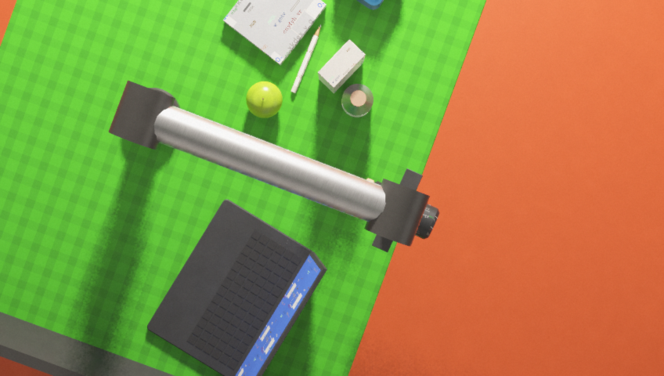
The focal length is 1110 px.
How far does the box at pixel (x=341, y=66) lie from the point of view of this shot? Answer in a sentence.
It's roughly 6.8 feet from the lens.
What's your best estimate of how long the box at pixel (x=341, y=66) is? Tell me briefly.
Roughly 0.3 feet.
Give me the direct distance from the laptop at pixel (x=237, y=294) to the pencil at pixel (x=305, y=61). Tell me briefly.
About 1.6 feet.
